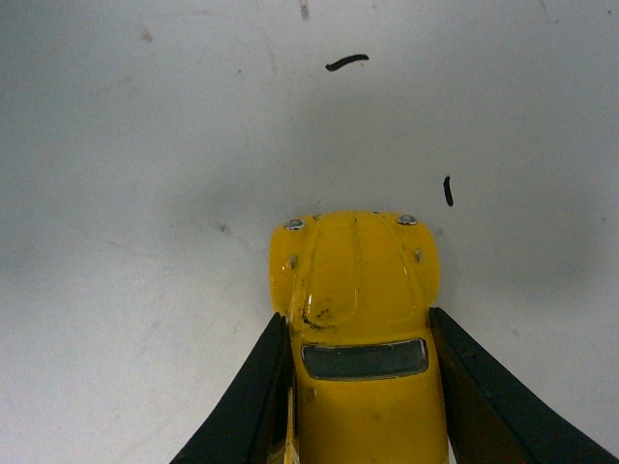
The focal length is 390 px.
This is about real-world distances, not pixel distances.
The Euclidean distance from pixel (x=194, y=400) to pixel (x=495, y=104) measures 12.8 cm.
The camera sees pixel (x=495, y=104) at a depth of 11.8 cm.
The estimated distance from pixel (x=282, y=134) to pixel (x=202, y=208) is 3.2 cm.
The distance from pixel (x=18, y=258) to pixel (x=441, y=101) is 13.5 cm.
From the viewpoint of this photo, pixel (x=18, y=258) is 11.2 cm away.
